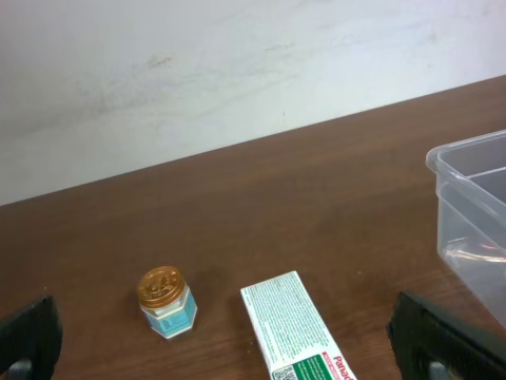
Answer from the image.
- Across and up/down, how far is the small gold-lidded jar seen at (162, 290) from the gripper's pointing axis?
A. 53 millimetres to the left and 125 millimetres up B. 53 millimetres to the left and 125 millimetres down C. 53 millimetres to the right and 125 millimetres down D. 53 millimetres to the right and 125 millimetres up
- B. 53 millimetres to the left and 125 millimetres down
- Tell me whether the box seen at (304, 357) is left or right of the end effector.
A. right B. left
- A. right
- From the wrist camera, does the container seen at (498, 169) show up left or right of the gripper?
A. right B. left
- A. right
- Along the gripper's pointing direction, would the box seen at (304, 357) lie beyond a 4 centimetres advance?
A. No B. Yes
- B. Yes
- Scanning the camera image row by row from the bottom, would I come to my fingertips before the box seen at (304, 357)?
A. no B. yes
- A. no
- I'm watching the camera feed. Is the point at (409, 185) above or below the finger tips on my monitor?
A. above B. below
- A. above
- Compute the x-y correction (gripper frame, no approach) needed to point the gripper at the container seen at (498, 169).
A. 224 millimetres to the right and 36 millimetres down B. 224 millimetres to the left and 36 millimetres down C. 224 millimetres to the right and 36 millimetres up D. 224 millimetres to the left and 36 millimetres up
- A. 224 millimetres to the right and 36 millimetres down
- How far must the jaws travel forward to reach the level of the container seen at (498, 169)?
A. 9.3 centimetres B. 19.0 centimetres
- B. 19.0 centimetres
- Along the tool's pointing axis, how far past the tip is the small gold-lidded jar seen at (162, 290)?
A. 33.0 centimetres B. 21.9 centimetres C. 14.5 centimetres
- C. 14.5 centimetres
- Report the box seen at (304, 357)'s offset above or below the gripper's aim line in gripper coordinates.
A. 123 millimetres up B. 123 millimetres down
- B. 123 millimetres down
